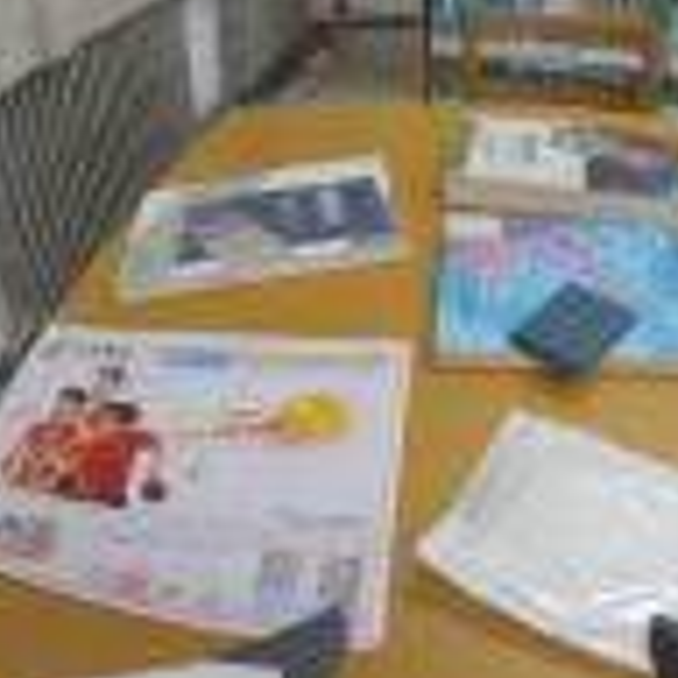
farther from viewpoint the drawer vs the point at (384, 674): Not in the image.
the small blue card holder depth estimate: 0.401m.
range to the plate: Not in this picture.
